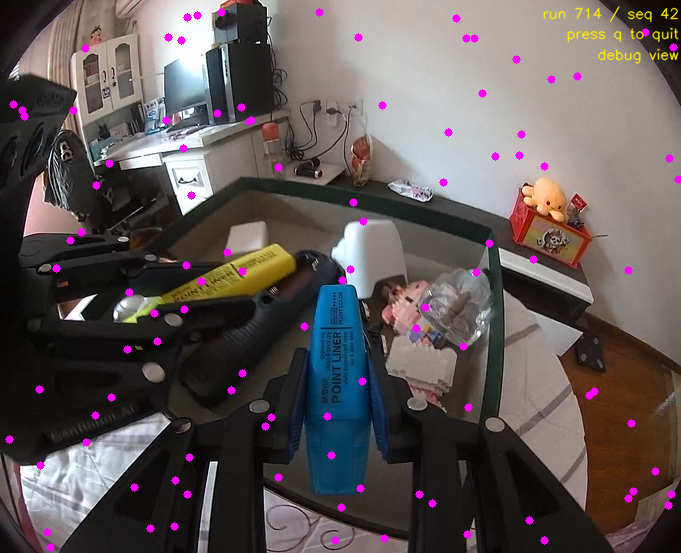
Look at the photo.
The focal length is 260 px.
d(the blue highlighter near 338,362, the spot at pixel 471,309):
10.2 cm
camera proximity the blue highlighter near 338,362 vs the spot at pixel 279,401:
the spot at pixel 279,401
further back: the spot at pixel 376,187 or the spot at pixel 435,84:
the spot at pixel 376,187
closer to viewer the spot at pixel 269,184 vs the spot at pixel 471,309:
the spot at pixel 471,309
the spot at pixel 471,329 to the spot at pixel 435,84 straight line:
105.8 cm
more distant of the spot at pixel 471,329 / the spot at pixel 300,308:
the spot at pixel 300,308
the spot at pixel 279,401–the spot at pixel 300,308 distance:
11.0 cm
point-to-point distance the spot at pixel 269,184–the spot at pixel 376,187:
90.9 cm
